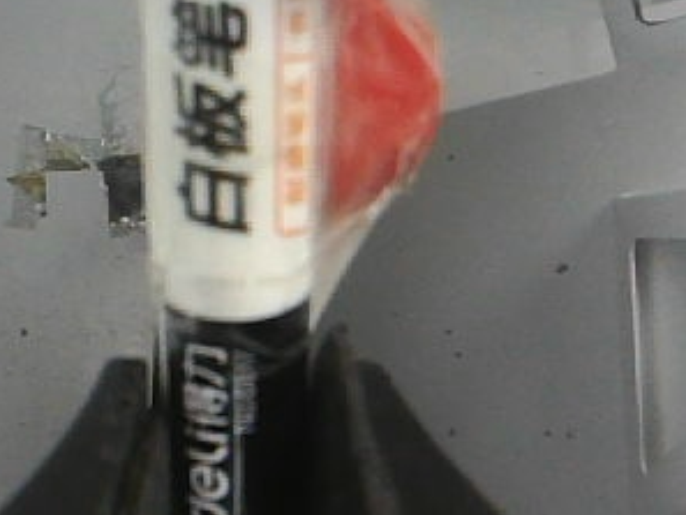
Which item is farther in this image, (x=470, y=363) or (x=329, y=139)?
(x=470, y=363)

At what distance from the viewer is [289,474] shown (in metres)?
0.12

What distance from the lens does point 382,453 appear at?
9.9 cm

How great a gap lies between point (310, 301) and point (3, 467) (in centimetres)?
97.0

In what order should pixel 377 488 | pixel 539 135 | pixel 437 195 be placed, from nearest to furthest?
pixel 377 488 < pixel 539 135 < pixel 437 195

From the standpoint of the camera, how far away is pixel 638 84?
57.1 cm

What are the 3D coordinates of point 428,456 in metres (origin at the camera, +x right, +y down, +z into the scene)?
(0.007, 0.017, 0.101)

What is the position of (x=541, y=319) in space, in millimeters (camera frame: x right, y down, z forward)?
(105, 33, 619)

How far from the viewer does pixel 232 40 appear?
9.1 cm

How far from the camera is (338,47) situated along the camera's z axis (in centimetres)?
10.5

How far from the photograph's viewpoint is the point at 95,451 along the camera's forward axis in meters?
0.10

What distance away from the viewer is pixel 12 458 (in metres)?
1.02

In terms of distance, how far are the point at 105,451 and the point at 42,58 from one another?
1.08 m

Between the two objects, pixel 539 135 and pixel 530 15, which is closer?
pixel 539 135

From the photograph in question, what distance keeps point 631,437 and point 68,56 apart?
0.77 meters

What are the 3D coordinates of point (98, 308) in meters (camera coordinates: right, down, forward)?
(-0.233, 0.049, 1.067)

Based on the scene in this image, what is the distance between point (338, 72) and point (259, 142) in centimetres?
1.5

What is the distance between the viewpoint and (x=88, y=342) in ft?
3.46

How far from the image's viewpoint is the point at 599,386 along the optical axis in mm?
571

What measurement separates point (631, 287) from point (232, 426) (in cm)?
47.3

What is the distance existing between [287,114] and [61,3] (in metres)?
1.10

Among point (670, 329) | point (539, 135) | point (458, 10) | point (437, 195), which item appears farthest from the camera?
point (458, 10)

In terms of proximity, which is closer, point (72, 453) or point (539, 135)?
point (72, 453)
